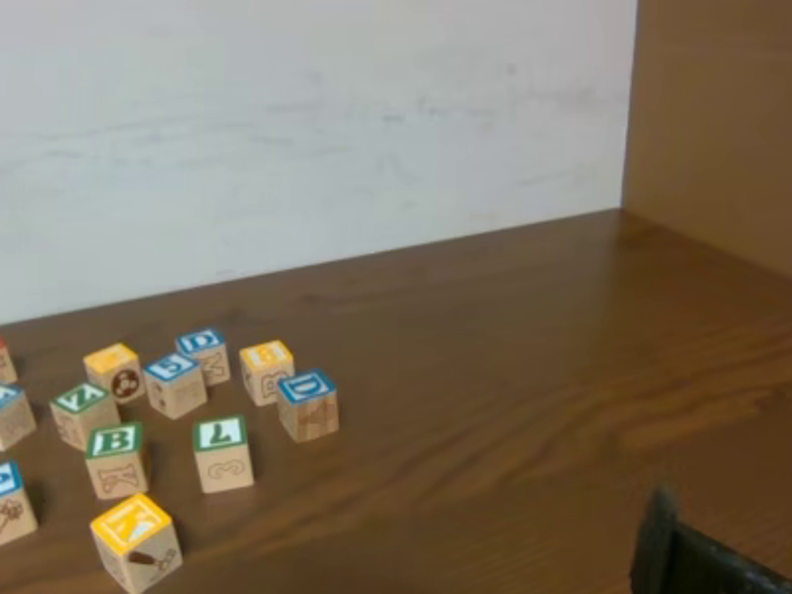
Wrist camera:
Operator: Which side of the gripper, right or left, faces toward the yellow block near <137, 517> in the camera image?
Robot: Left
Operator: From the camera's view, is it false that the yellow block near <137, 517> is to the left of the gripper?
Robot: No
